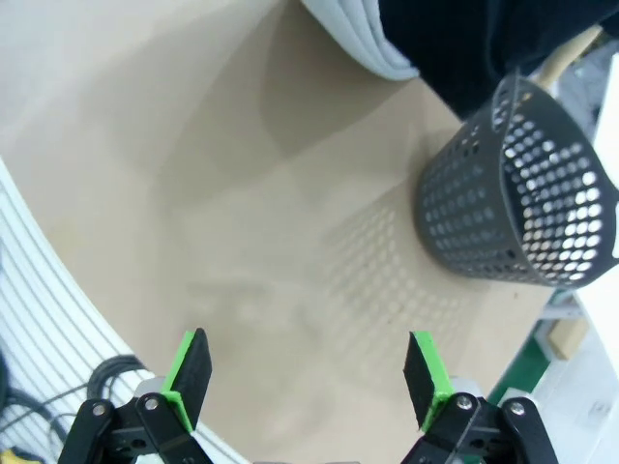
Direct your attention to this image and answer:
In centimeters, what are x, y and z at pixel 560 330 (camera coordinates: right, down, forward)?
(110.6, 39.0, 123.7)

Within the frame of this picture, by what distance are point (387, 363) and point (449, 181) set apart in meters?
0.249

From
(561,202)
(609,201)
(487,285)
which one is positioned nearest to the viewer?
(609,201)

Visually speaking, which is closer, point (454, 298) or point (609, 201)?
point (609, 201)

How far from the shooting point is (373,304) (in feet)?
1.479

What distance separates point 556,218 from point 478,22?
312 millimetres

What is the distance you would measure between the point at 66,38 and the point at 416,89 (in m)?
0.594

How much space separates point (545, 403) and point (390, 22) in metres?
1.667

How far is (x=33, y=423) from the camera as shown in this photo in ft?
1.334

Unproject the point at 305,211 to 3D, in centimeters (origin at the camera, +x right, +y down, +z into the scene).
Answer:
(-0.7, -3.9, 44.7)

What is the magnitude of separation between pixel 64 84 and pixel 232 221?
1.130 feet

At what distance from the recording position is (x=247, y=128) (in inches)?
17.55

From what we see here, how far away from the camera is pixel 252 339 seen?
0.407 meters

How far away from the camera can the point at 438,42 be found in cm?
47.7

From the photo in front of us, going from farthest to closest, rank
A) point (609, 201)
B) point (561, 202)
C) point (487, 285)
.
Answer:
1. point (487, 285)
2. point (561, 202)
3. point (609, 201)

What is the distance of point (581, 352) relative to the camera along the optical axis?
4.290 ft

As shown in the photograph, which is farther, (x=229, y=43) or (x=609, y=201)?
(x=229, y=43)

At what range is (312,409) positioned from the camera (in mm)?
411

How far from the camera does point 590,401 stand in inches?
41.82

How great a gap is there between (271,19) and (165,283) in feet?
1.419

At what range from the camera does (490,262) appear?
0.354 m

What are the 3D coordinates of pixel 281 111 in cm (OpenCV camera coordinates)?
(-4.0, -18.1, 46.1)
